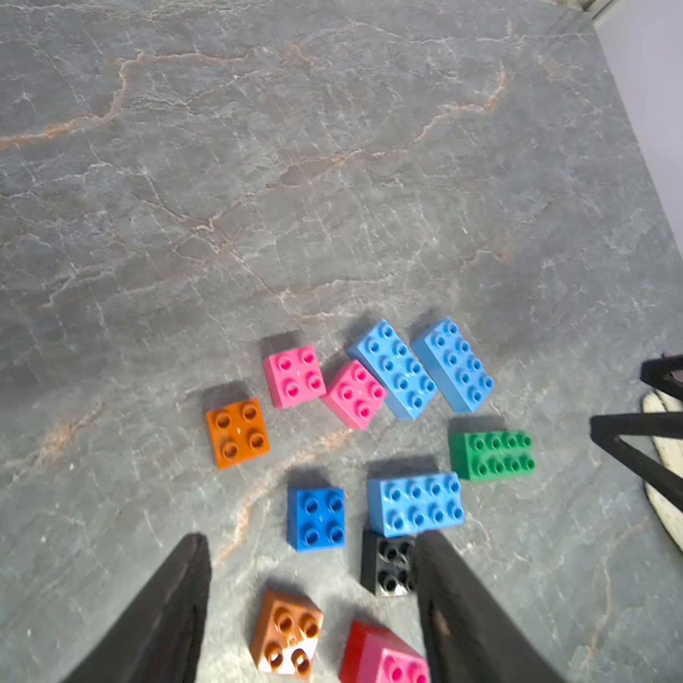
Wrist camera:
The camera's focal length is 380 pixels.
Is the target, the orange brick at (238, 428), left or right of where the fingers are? left
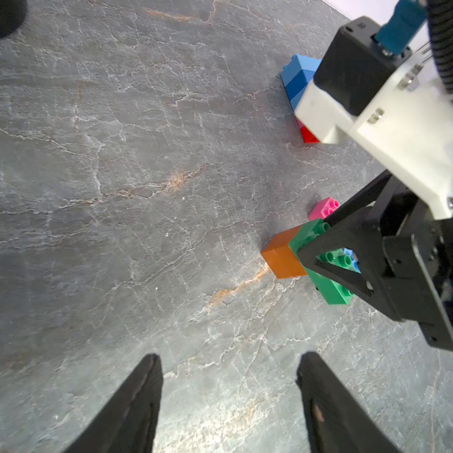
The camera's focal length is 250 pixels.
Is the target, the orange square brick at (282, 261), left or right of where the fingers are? right
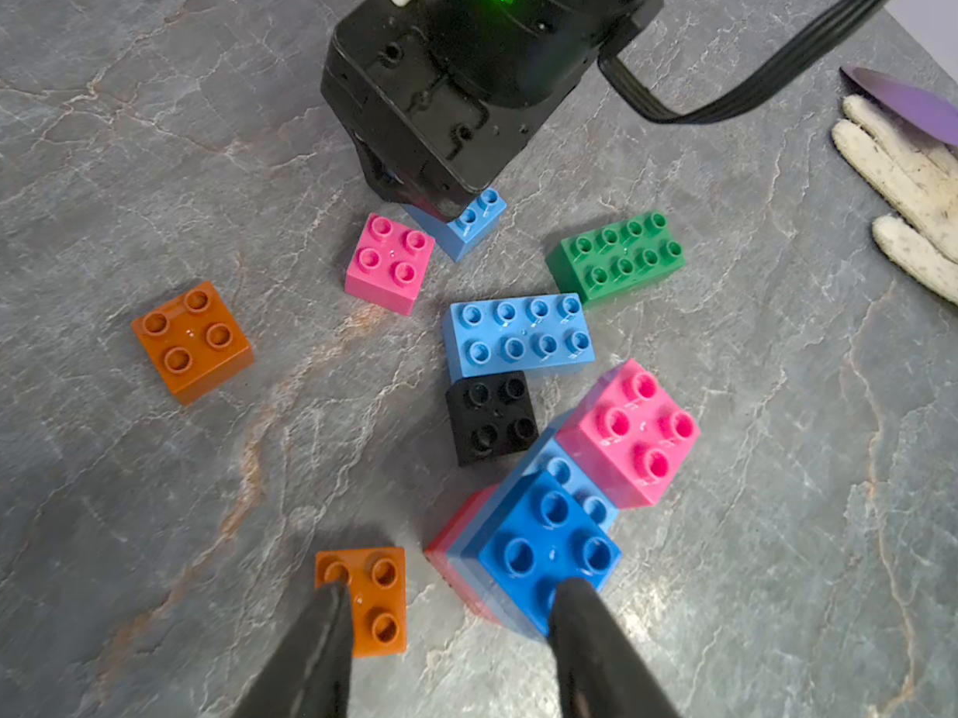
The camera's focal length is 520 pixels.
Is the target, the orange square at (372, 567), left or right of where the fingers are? left
